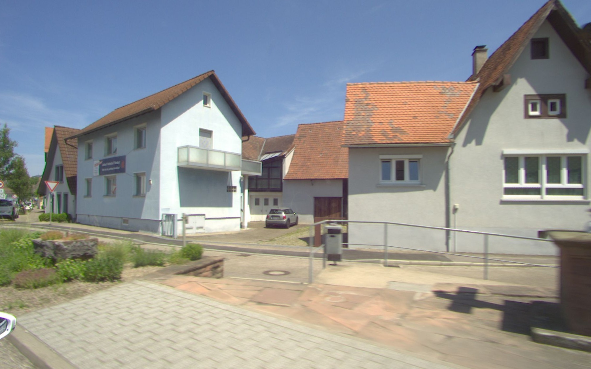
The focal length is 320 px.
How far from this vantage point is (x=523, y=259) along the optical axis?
36.8ft

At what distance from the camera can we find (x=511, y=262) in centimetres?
1073

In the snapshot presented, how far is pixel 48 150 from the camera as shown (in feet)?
112

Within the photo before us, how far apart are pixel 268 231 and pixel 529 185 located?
1422 centimetres

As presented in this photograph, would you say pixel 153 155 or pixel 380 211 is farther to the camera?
pixel 153 155

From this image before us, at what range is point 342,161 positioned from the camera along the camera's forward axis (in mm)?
26737

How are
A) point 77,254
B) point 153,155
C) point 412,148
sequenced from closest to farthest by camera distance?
point 77,254
point 412,148
point 153,155

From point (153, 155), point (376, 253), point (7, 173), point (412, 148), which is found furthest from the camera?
point (7, 173)

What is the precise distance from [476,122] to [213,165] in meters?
13.1

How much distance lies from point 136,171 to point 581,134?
21032mm

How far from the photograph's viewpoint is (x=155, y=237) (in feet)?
52.1

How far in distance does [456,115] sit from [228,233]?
13.5 metres

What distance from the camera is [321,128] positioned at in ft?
98.9

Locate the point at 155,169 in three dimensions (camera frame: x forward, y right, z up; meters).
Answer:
(17.28, -7.46, 0.77)

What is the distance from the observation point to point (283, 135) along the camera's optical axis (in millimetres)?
34351

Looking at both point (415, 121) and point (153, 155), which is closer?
point (415, 121)

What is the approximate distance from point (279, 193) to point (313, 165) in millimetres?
3794

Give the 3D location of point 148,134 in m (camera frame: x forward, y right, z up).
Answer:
(17.93, -8.10, 2.66)

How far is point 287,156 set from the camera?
28.1m

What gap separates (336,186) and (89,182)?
18649mm

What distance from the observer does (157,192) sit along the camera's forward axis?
17.0m

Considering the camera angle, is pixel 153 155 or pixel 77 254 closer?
pixel 77 254

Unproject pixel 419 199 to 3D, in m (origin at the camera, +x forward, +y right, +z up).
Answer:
(12.67, 4.91, -0.56)
